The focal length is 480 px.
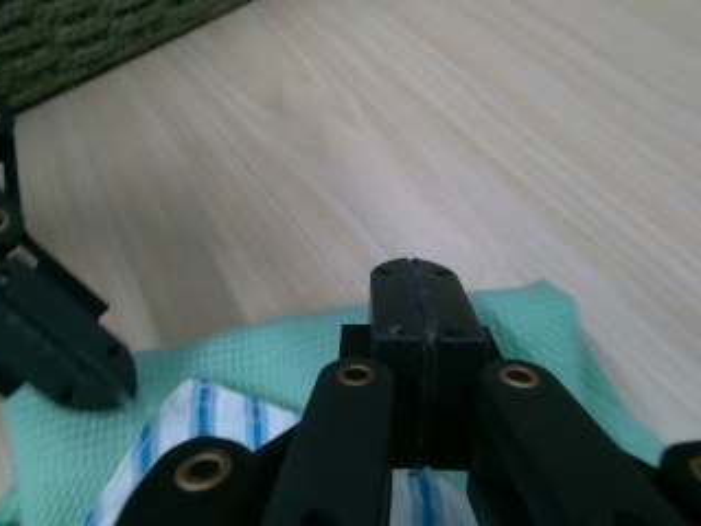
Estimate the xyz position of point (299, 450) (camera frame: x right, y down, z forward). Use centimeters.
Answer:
(-0.6, 2.2, 5.6)

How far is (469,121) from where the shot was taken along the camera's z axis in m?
0.20

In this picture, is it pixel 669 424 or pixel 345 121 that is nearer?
pixel 669 424

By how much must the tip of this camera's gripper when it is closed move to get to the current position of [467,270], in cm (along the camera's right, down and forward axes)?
(3.0, -0.4, 5.4)

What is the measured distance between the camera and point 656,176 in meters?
0.17

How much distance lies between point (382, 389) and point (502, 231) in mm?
121

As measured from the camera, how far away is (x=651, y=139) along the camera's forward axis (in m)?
0.18

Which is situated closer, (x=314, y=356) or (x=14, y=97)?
(x=314, y=356)

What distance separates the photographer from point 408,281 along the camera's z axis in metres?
0.09

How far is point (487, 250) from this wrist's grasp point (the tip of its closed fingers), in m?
0.07

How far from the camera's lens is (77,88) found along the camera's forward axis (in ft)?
0.84

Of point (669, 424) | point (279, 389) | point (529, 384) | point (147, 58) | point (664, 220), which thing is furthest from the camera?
point (147, 58)

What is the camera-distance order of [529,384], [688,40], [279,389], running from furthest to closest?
[688,40] > [279,389] > [529,384]

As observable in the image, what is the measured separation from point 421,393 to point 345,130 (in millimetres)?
156

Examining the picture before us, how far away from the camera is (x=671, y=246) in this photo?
16.0 cm

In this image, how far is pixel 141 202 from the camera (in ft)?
0.68

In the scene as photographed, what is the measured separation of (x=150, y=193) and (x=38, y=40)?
0.315 feet

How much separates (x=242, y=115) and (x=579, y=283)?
0.534 feet

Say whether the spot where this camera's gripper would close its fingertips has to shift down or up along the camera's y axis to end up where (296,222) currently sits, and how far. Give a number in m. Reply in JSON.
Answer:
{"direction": "up", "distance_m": 0.022}

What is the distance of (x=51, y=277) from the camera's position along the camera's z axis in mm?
117

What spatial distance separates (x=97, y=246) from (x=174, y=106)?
8.2 cm

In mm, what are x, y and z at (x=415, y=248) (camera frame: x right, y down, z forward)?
(24, -5, 174)

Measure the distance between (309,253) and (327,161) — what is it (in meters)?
0.04

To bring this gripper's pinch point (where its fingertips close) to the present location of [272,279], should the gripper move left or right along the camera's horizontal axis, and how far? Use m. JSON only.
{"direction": "left", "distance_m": 0.040}

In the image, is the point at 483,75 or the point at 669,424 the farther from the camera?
the point at 483,75

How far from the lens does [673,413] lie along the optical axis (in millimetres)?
135

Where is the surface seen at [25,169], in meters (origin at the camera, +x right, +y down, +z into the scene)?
(-0.156, -0.045, 0.230)
